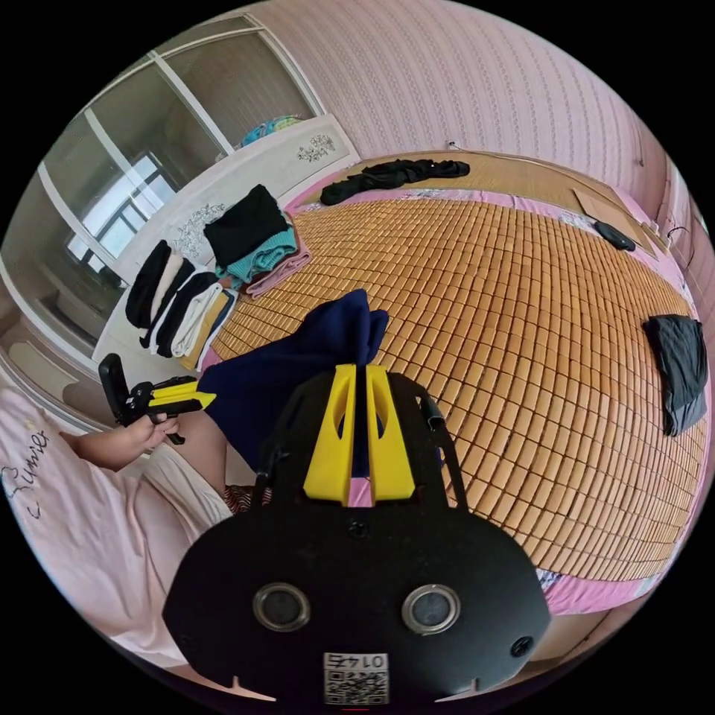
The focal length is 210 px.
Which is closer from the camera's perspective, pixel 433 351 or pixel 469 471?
pixel 469 471

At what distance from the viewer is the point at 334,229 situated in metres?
0.692

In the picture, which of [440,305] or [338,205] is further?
[338,205]

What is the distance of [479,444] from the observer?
0.833 feet

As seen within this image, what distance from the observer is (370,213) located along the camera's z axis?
67.0 centimetres

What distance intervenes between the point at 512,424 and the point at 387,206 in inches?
31.87

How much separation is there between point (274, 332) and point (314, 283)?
0.588 ft

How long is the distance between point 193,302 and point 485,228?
92.1 cm

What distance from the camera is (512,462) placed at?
0.225 meters

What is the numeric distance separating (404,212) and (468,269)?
1.254ft

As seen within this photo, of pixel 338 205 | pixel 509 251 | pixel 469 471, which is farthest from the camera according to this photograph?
pixel 338 205

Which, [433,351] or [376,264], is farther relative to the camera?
[376,264]

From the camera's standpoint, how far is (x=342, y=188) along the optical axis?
831 mm

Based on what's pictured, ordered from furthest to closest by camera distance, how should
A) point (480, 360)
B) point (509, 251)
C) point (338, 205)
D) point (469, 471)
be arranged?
point (338, 205)
point (509, 251)
point (480, 360)
point (469, 471)

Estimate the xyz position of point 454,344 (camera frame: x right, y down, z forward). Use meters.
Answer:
(0.166, -0.034, 0.337)

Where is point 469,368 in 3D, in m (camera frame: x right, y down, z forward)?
(0.179, 0.007, 0.309)

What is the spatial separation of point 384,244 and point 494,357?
1.419ft

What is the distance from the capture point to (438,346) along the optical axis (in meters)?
0.346

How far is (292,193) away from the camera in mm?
1083

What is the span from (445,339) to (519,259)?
296mm

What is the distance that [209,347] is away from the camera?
649 mm

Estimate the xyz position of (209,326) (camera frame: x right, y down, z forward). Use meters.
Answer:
(-0.532, -0.133, 0.627)

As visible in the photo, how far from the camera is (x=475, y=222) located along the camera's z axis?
463mm
